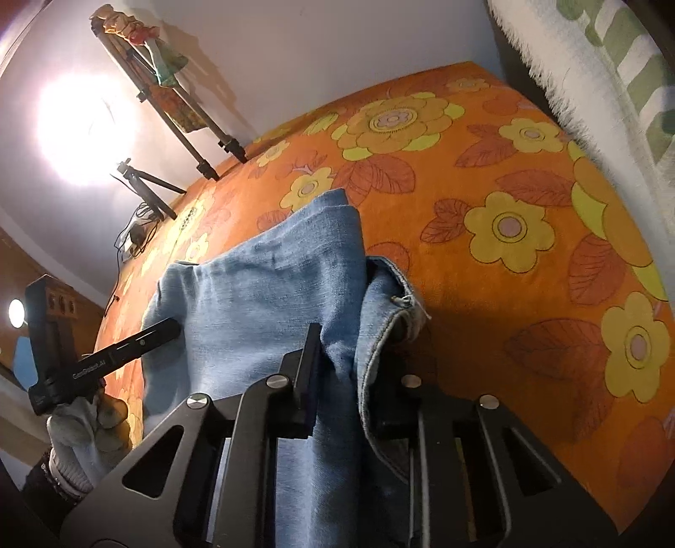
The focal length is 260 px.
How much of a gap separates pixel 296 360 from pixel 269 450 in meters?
0.040

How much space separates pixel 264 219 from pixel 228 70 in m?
0.336

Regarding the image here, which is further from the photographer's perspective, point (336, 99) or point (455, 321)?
point (336, 99)

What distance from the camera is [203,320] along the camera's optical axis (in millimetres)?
167

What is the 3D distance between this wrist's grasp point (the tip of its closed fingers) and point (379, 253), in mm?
74

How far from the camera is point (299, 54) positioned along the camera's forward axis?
0.331 metres

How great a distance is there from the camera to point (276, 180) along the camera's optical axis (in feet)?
1.049

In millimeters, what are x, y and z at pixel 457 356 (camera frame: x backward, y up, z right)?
(-121, -46, 60)

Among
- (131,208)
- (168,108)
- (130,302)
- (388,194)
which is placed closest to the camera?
(388,194)

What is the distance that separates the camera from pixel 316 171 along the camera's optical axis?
283mm

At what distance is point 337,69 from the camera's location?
0.357 metres

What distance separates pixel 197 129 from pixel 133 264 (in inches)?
15.69

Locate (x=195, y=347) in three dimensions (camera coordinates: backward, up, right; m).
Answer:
(-0.165, -0.058, -0.106)

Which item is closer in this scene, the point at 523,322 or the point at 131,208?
the point at 523,322

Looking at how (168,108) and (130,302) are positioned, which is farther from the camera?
(130,302)

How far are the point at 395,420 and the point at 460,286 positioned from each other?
100mm

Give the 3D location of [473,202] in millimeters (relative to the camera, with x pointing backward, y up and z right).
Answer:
(-165, 47, 94)

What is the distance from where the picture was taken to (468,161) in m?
0.187

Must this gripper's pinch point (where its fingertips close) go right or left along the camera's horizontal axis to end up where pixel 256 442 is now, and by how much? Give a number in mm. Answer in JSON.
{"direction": "left", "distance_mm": 21}

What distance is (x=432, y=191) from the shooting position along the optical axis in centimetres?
18.8

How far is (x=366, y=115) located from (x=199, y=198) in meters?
0.356

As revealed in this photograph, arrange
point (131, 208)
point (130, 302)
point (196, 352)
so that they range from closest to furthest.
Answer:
point (196, 352) < point (130, 302) < point (131, 208)

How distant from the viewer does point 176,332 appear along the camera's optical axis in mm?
179

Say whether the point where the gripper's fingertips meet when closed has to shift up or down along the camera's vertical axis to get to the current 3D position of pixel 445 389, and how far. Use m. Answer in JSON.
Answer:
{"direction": "down", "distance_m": 0.025}

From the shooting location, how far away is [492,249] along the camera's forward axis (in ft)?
0.463

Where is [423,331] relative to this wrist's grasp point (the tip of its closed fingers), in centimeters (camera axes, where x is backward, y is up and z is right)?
(-0.8, 0.1, 4.5)
